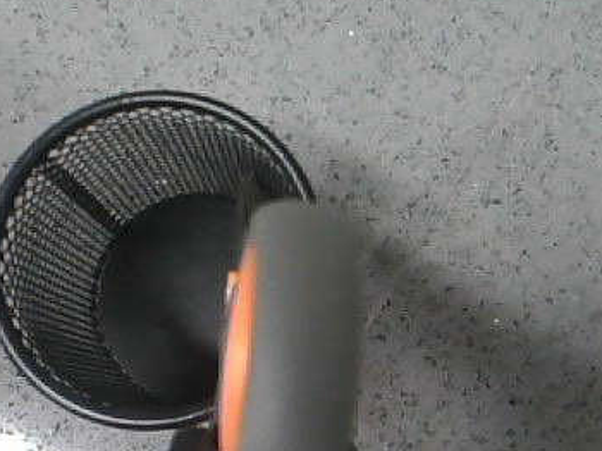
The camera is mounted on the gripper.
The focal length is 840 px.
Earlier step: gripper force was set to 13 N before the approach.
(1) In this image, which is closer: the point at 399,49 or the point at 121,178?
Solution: The point at 121,178.
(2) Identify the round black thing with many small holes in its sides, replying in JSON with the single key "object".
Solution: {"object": "mesh container"}
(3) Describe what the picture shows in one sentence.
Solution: A blurry grey and orange object is close to the camera, partly in front of an open black mesh container on a speckled grey surface.
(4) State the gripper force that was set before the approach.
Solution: 13 N
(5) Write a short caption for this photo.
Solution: Black mesh container on speckled floor
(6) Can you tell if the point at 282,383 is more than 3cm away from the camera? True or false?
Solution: True.
